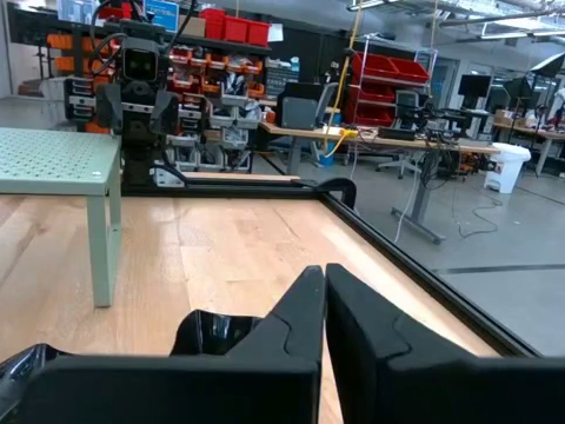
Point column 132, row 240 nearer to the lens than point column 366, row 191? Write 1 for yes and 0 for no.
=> 1
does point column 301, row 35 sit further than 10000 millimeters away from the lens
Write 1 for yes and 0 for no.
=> 0
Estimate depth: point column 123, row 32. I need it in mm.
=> 533
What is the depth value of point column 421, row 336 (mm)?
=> 64
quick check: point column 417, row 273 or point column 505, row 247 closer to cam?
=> point column 417, row 273
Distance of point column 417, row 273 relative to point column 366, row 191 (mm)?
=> 3474
